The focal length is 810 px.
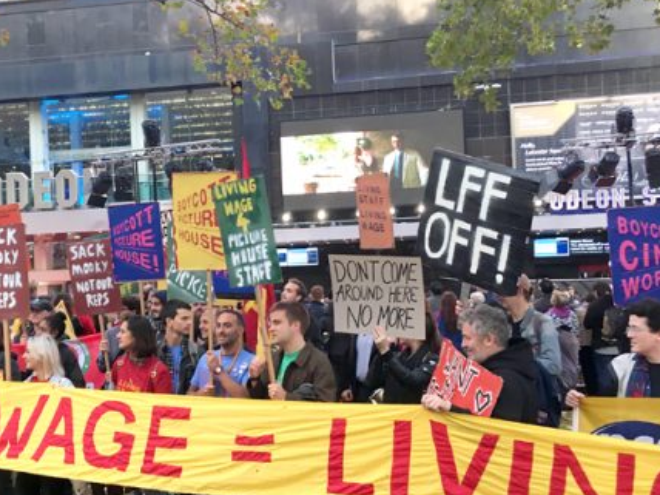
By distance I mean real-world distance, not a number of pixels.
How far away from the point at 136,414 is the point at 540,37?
10.9 m

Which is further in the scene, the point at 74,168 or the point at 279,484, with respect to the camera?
the point at 74,168

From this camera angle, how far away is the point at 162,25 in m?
27.0

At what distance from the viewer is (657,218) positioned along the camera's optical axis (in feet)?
21.5

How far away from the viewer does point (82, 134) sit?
2827 cm

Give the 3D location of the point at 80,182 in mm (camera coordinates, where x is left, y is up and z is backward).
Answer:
(8298, 2170, -26494)

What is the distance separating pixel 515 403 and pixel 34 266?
22.0 m

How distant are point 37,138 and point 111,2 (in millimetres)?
5420

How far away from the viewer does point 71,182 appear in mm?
24373

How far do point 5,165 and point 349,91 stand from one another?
12587mm

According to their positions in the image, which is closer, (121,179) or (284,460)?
(284,460)

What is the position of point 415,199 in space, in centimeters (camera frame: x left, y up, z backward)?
(-260, 146, -2540)

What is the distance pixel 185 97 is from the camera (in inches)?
1089

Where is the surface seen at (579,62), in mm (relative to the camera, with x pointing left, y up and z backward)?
(-7471, 5582, -25603)

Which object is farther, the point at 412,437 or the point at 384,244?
the point at 384,244

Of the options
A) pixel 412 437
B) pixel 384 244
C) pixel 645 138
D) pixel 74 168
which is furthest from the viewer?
pixel 74 168

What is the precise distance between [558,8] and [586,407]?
996 centimetres

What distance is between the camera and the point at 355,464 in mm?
5069

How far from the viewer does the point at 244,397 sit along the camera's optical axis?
229 inches

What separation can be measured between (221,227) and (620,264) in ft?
10.5

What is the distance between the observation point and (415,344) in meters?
5.83

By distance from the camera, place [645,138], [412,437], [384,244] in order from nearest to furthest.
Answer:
[412,437] < [384,244] < [645,138]

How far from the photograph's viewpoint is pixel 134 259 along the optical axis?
29.2 ft
